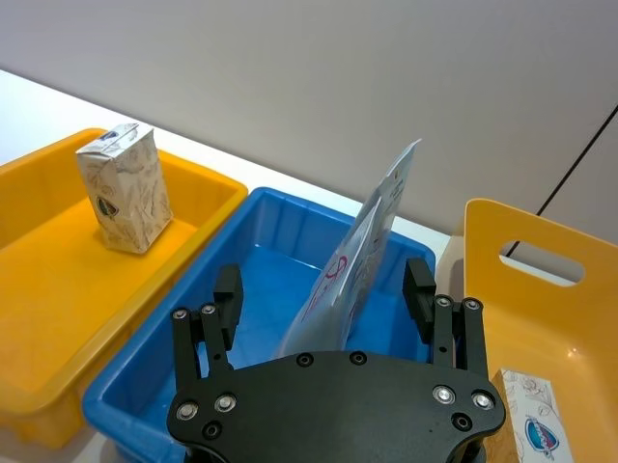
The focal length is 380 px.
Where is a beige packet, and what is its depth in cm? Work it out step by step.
Location: (124, 188)
Endpoints: (111, 129), (139, 254)
Apparent size = sqrt((139 - 111)^2 + (254 - 129)^2) = 128 px
True size ≈ 10.9 cm
Distance = focal length * true size / apparent size = 380 * 10.9 / 128 = 32.4 cm
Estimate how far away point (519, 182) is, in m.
0.459
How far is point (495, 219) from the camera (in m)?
0.351
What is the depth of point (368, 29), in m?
0.410
